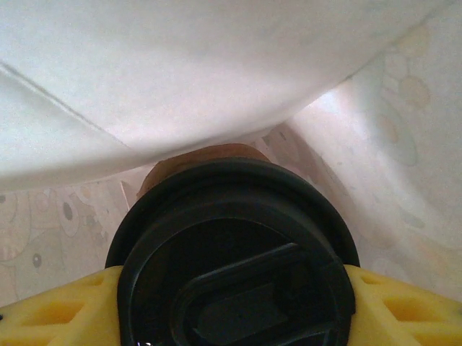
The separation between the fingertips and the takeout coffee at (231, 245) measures 22 millimetres.
